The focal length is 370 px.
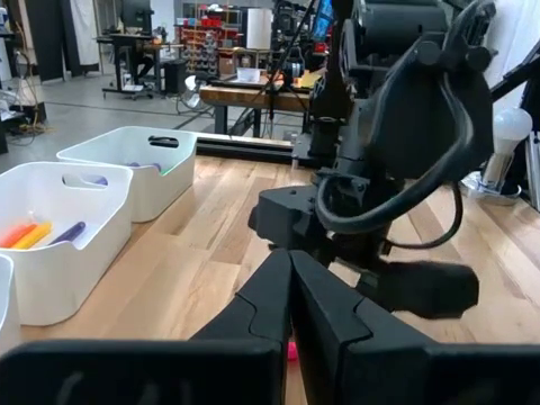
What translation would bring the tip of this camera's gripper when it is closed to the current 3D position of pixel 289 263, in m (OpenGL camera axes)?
(-0.003, 0.004, 0.016)

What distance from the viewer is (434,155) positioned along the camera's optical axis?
193 millimetres

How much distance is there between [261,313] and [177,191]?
50.5cm

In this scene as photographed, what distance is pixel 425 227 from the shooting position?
1.734 ft

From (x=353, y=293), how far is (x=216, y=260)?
35.1 centimetres

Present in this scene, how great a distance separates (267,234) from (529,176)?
0.598 meters

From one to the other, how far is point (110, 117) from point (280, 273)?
4.571 meters

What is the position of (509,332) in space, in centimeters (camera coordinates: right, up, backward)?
(22.3, -12.1, -34.0)

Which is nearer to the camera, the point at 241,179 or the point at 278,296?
the point at 278,296

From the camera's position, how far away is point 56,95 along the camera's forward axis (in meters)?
4.607

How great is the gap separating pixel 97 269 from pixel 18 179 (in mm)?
162

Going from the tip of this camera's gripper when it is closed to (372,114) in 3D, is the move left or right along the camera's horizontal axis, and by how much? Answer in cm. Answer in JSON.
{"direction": "right", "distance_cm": 4.7}

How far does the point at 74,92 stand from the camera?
4.794 meters

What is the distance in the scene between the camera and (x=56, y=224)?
0.450 meters

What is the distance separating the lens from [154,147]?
0.633 meters

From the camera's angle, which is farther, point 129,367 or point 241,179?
point 241,179

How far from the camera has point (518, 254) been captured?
1.559ft

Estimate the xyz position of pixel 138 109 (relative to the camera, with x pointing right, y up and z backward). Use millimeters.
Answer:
(-1666, 1178, -4588)

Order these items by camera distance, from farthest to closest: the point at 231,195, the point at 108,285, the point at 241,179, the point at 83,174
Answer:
the point at 241,179 → the point at 231,195 → the point at 83,174 → the point at 108,285

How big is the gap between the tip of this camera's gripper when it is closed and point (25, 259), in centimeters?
25.0

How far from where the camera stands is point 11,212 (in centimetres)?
40.5

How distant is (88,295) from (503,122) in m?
0.648

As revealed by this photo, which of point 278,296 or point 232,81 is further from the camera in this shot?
point 232,81

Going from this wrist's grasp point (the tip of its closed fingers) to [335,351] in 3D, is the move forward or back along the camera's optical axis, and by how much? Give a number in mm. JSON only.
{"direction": "back", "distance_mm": 45}

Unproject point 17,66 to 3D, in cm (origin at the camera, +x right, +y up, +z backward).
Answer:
(-278.9, 149.7, -393.3)

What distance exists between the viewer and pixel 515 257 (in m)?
0.469

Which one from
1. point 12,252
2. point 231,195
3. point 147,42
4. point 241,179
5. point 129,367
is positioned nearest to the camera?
point 129,367
